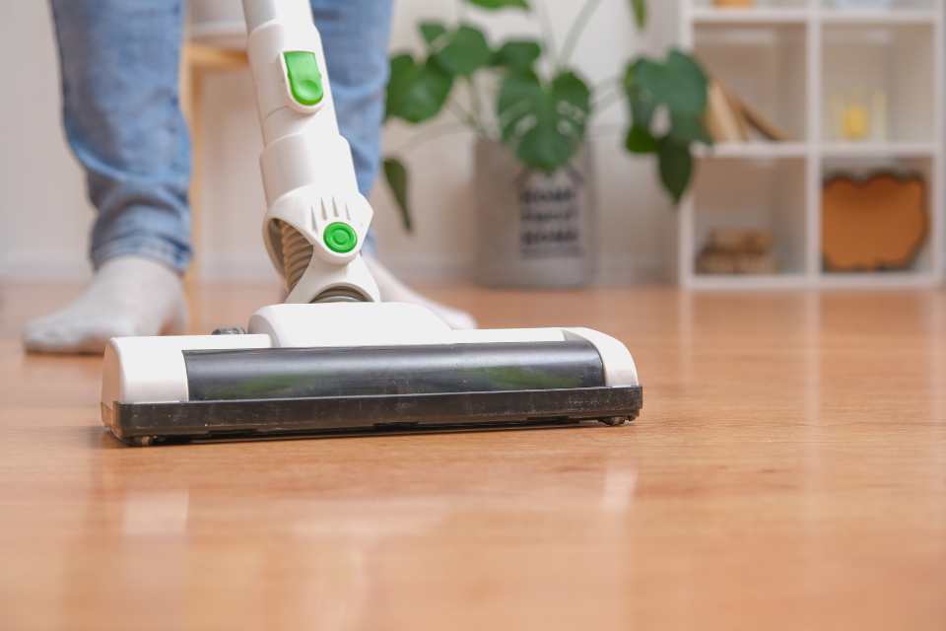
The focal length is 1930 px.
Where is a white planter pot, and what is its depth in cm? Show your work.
Pixel: (534, 221)
Endpoints: (497, 142), (564, 286)
Span in the image = √((564 - 497)² + (286 - 142)²) = 159 px
Actual span ≈ 26.2 cm
Depth = focal length × actual span / span in the image = 1930 × 26.2 / 159 = 318.0 cm
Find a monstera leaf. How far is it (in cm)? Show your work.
Pixel: (681, 109)
Endpoints: (667, 54), (677, 200)
Span in the image = √((677 - 667)² + (200 - 54)²) = 146 px
Actual span ≈ 23.4 cm
Depth = focal length × actual span / span in the image = 1930 × 23.4 / 146 = 309.3 cm
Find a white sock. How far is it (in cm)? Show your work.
Pixel: (113, 308)
Endpoints: (23, 341), (182, 284)
Span in the image = √((182 - 23)² + (341 - 284)²) = 169 px
Actual span ≈ 16.7 cm
Depth = focal length × actual span / span in the image = 1930 × 16.7 / 169 = 190.7 cm
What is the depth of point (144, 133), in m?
1.968
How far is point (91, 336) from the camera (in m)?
1.857
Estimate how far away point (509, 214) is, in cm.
318.5
